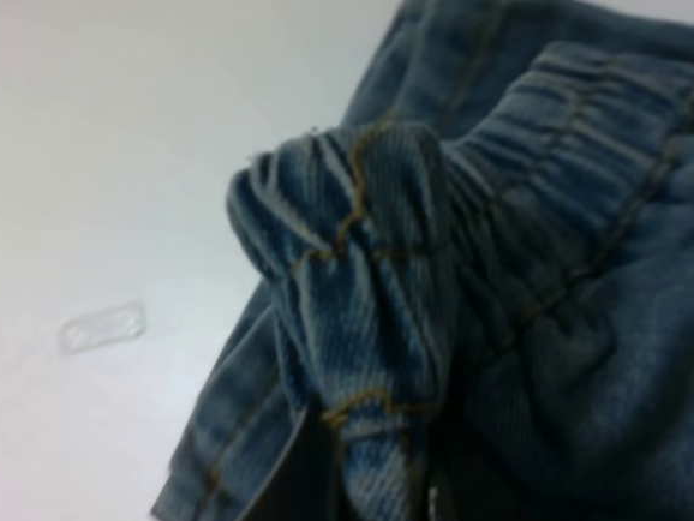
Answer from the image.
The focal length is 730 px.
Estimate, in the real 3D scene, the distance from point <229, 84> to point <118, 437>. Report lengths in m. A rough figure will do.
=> 0.12
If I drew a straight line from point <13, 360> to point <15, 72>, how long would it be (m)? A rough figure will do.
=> 0.12
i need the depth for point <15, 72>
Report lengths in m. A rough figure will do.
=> 0.29
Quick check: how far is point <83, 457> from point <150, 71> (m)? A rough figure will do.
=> 0.14
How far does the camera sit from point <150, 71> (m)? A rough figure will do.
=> 0.27
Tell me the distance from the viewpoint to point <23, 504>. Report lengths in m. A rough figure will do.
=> 0.24
